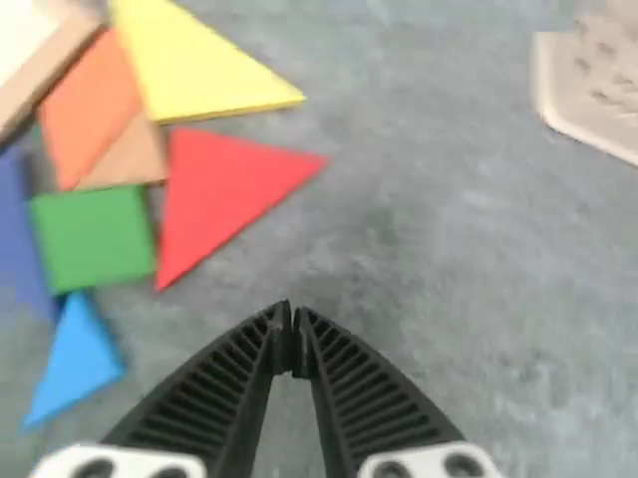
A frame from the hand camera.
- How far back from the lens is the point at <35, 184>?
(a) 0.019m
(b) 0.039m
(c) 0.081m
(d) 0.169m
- d
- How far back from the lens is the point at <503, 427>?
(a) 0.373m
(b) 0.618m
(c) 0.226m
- c
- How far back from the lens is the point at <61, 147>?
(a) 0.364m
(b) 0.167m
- b
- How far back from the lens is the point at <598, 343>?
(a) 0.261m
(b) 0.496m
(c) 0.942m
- a
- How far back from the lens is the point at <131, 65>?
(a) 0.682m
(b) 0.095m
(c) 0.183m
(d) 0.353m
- c
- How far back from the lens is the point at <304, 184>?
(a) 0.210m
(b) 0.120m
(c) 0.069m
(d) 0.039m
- a
